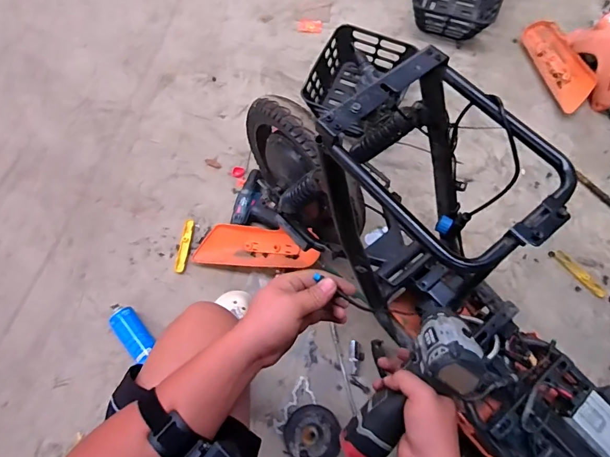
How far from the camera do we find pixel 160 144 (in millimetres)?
1263

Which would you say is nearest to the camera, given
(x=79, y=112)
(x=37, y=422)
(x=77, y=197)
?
(x=37, y=422)

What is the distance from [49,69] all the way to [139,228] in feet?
2.404

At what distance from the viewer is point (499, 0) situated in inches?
57.12

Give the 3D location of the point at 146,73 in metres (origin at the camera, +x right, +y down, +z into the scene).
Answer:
(-0.560, -0.548, 1.412)

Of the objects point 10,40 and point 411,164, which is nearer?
point 411,164

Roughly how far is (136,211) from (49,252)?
0.907 ft

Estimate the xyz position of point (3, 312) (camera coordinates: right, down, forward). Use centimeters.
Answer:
(-82.2, 22.8, 106.5)

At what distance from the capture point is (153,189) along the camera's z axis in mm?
1208

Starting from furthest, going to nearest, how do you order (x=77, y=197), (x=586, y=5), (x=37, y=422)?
(x=586, y=5) > (x=77, y=197) > (x=37, y=422)

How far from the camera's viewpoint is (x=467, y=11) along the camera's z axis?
157.7cm

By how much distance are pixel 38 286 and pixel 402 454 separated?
1.057 metres

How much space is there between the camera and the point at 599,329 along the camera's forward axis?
3.778ft

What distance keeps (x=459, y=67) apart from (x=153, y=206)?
1125 mm

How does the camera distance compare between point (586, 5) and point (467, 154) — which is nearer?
point (467, 154)

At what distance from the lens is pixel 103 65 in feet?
4.568

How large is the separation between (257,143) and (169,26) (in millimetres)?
788

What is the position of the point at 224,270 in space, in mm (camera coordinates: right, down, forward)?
(-229, 118, 1142)

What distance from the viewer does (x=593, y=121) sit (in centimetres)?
135.8

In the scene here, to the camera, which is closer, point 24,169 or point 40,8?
point 24,169

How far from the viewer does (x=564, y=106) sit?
4.511ft

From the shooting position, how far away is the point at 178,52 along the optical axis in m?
1.432

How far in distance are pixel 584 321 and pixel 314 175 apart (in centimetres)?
95.2
